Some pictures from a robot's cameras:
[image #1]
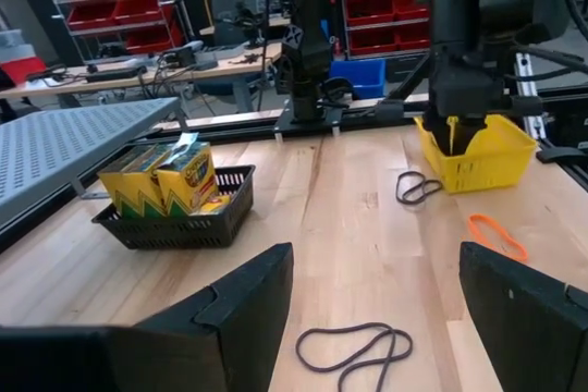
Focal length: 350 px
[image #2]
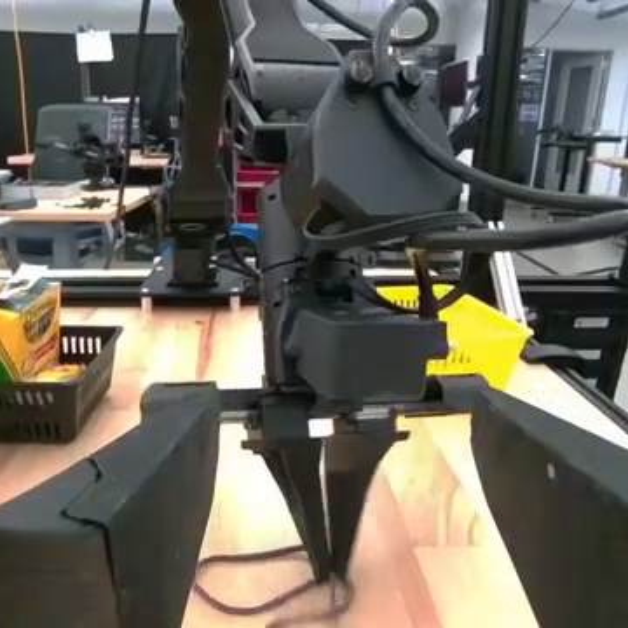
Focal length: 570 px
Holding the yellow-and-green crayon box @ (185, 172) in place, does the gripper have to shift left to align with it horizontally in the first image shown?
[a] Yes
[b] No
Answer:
[a] Yes
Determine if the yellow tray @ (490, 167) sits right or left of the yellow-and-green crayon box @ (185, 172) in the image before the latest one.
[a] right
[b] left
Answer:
[a] right
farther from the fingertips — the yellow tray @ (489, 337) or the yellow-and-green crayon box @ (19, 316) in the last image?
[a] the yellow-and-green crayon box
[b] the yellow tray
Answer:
[b] the yellow tray
